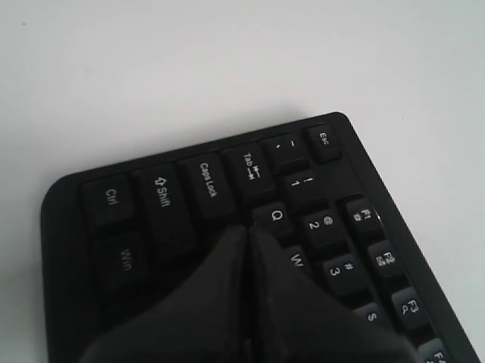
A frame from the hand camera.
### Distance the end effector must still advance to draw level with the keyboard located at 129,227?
roughly 0.022 m

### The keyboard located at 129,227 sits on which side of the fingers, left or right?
left

